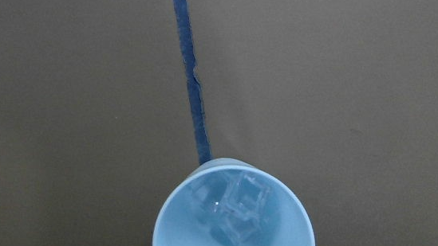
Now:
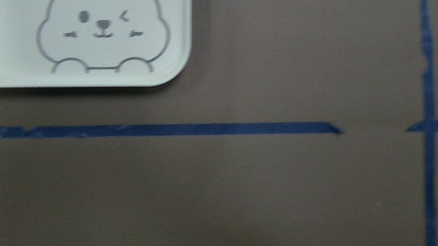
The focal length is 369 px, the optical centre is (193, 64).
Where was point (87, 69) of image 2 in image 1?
out of view
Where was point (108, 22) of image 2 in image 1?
out of view
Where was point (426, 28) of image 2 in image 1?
out of view
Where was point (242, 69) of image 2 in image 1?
out of view
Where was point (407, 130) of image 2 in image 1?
out of view
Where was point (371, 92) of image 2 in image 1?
out of view
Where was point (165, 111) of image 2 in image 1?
out of view
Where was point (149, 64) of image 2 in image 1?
out of view
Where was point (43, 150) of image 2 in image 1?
out of view
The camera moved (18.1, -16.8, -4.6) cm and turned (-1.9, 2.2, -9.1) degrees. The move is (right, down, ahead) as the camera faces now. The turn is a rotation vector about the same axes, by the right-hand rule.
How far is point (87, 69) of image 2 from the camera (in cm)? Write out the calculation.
Same point in image 1: out of view, so can't triangulate
Depth ≈ 31.6 cm
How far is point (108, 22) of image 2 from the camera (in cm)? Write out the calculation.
Same point in image 1: out of view, so can't triangulate
Depth ≈ 31.8 cm
